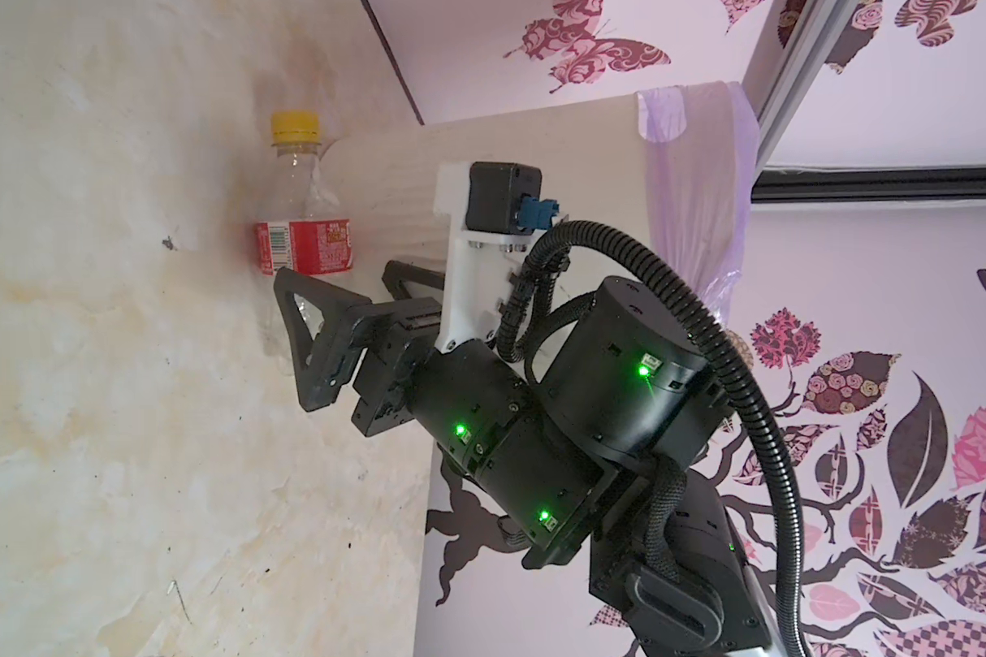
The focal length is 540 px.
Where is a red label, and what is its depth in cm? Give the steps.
Location: (306, 245)
Opposite edges: (258, 248), (350, 246)
Apparent size = √((350 − 258)² + (248 − 246)²) = 92 px
Physical size ≈ 5.9 cm
Distance from the camera = focal length × physical size / apparent size = 540 × 5.9 / 92 = 34.6 cm
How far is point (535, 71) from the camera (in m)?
0.67
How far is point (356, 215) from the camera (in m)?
0.40
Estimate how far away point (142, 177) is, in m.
0.27
